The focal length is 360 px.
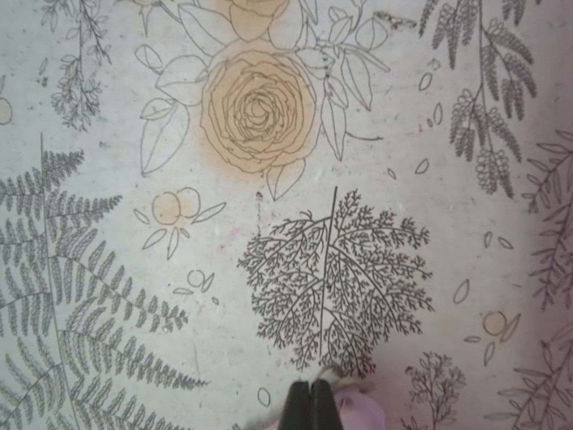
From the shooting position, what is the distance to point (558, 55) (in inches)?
4.04

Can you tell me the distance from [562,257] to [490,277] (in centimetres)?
2.3

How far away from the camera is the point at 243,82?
0.389 ft

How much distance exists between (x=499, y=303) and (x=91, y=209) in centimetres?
14.1

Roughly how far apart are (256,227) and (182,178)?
3.0cm

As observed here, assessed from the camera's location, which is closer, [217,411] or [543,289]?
[543,289]

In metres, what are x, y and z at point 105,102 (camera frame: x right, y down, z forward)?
(-0.061, -0.036, 0.126)

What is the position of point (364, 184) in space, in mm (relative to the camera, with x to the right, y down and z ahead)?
(26, -9, 116)

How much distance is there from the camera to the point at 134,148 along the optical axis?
0.13 m

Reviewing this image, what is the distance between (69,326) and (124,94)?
0.264ft

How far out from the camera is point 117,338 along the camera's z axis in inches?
5.36

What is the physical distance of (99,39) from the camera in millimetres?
124

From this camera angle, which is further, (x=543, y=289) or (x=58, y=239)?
(x=58, y=239)

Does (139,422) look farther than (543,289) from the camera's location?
Yes

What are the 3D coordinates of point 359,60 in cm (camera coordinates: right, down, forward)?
(2.3, -4.6, 11.2)

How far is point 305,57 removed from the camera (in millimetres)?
114

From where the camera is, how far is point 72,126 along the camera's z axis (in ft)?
0.42

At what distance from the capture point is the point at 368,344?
0.12 m

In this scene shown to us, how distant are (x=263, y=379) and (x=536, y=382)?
9.1 centimetres

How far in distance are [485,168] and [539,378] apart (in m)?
0.07

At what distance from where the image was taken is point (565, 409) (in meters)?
0.12
